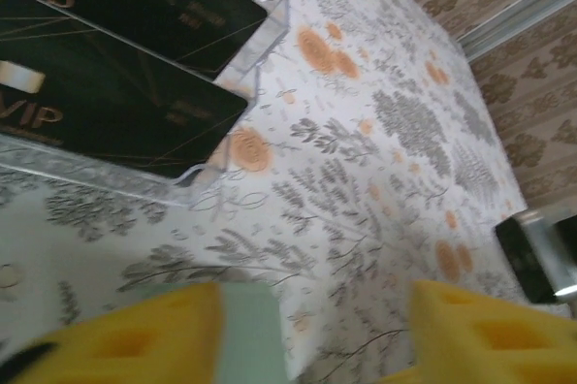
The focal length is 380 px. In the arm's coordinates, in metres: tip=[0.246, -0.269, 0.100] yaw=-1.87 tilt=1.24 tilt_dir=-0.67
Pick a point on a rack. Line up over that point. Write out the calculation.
Rack: pixel (83, 180)
Where the gripper would land: (155, 344)
Error right in the image ~ -0.044 m
Error up in the image ~ 0.054 m
Image right, in the arm's axes = (cos(yaw), sin(yaw)) = (cos(-1.87), sin(-1.87)) = (-0.295, -0.956)
Image up, in the arm's axes = (-sin(yaw), cos(yaw)) = (0.956, -0.295)
Move = error right * image right + error up * image up = -0.044 * (-0.295, -0.956) + 0.054 * (0.956, -0.295) = (0.065, 0.026) m
Target = tip + move = (0.246, -0.269) + (0.065, 0.026) = (0.311, -0.243) m
Length of the move = sqrt(0.065**2 + 0.026**2) = 0.070 m
Lined up already (within 0.02 m)? 0.070 >= 0.02, so no
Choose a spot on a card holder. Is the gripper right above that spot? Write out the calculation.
Card holder: pixel (250, 334)
Where the gripper would land: (155, 344)
Error right in the image ~ 0.025 m
Error up in the image ~ 0.004 m
Image right, in the arm's axes = (cos(yaw), sin(yaw)) = (cos(-1.87), sin(-1.87)) = (-0.295, -0.956)
Image up, in the arm's axes = (-sin(yaw), cos(yaw)) = (0.956, -0.295)
Move = error right * image right + error up * image up = 0.025 * (-0.295, -0.956) + 0.004 * (0.956, -0.295) = (-0.004, -0.025) m
Target = tip + move = (0.246, -0.269) + (-0.004, -0.025) = (0.242, -0.294) m
Length of the move = sqrt((-0.004)**2 + (-0.025)**2) = 0.025 m
Lined up (within 0.02 m)? 0.025 >= 0.02, so no
